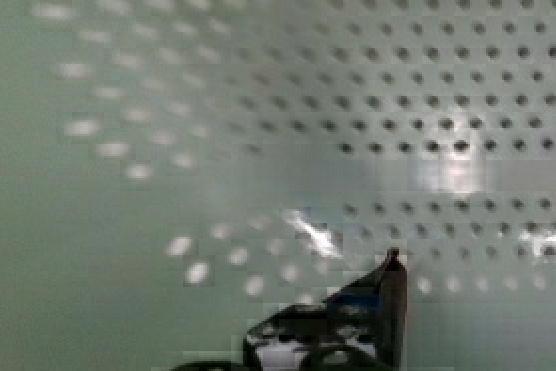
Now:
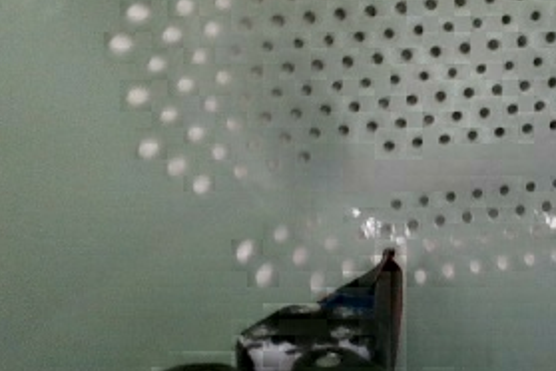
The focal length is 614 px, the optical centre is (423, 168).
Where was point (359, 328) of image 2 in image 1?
on the gripper
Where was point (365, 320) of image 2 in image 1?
on the gripper
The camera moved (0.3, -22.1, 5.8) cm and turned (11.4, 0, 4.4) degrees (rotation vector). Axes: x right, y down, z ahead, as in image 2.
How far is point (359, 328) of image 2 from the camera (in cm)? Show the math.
In image 1: it moves with the camera, so can't triangulate
Depth by eye ≈ 11.7 cm
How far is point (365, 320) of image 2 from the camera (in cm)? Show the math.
In image 1: it moves with the camera, so can't triangulate
Depth by eye ≈ 12.0 cm
